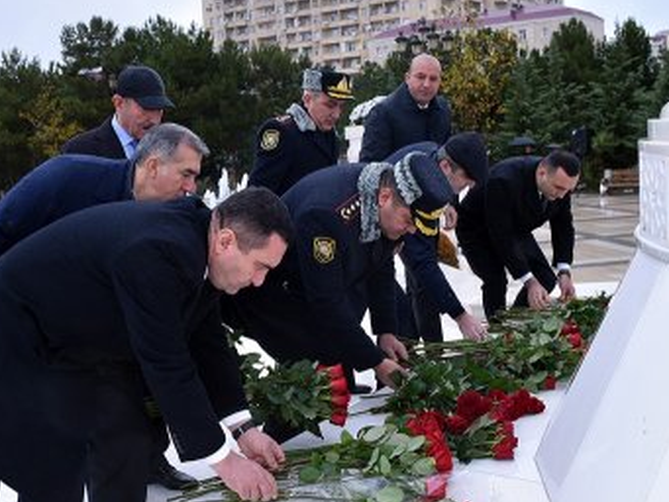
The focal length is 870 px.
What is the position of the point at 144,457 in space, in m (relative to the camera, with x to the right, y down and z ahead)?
(-0.67, 0.73, 3.07)

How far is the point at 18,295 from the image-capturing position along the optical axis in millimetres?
2784

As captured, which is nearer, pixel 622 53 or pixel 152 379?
pixel 152 379

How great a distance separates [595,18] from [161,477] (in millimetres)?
74988

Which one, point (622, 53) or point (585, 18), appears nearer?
point (622, 53)

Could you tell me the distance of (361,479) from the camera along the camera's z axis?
288cm

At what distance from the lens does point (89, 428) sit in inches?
116

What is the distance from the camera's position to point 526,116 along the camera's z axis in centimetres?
3277

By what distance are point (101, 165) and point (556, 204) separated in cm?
301

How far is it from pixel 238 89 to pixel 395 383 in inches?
1513

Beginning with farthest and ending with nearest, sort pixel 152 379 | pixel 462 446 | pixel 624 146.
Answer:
pixel 624 146 > pixel 462 446 > pixel 152 379

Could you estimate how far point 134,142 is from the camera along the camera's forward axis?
14.8 feet

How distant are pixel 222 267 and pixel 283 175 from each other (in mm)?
2391

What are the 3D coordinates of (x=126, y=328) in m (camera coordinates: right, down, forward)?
(-0.67, 0.25, 2.78)

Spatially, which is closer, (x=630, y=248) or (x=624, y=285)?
(x=624, y=285)

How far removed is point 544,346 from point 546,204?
5.00 ft

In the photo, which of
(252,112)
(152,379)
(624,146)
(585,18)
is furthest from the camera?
(585,18)

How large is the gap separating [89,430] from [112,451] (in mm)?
122

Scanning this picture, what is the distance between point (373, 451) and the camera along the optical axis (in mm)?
2824

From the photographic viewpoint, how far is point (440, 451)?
9.18ft

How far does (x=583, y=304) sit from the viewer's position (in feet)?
15.9

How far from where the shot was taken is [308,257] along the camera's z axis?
3405 mm

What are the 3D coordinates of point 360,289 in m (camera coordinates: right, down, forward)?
(0.12, 0.18, 4.18)
